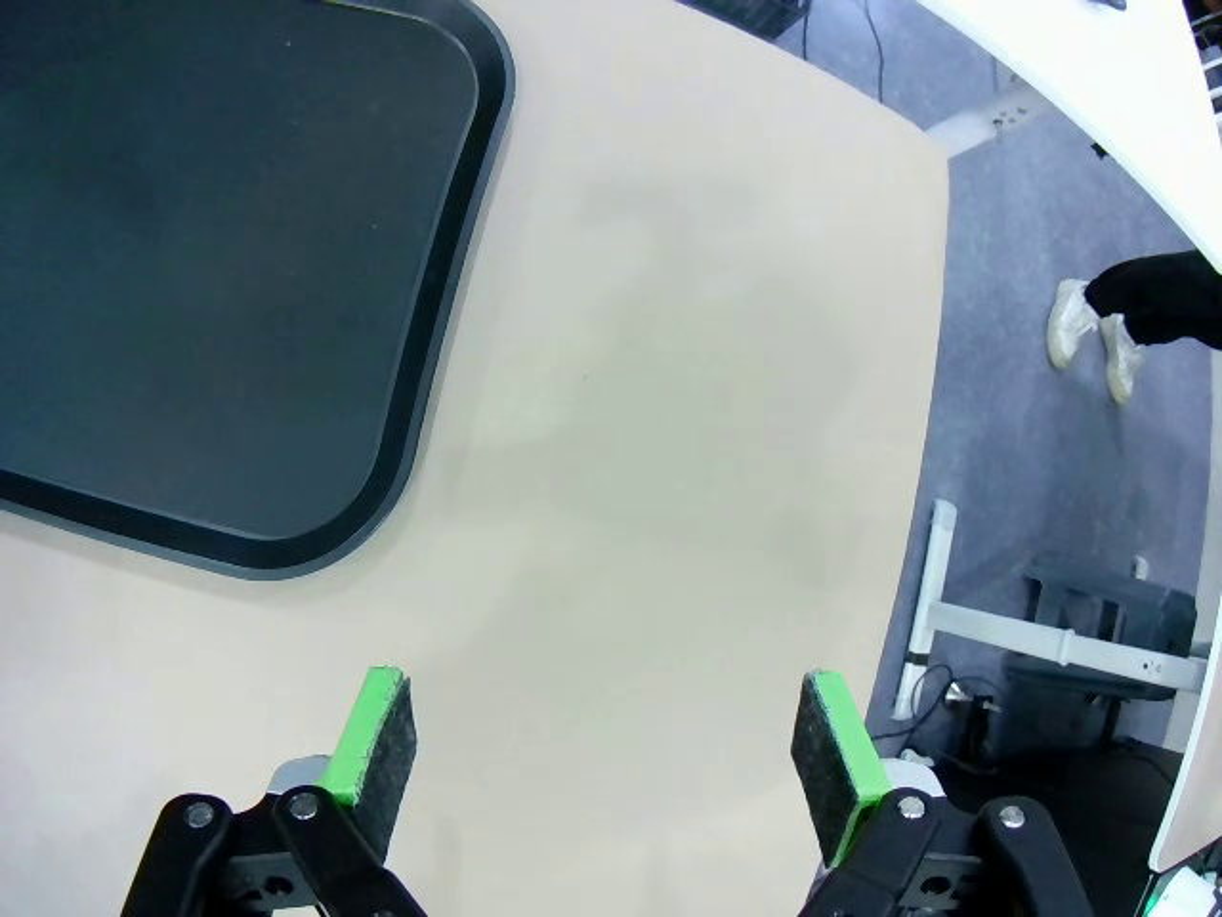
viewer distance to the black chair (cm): 146.9
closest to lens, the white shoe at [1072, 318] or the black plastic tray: black plastic tray
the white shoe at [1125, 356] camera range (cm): 149.4
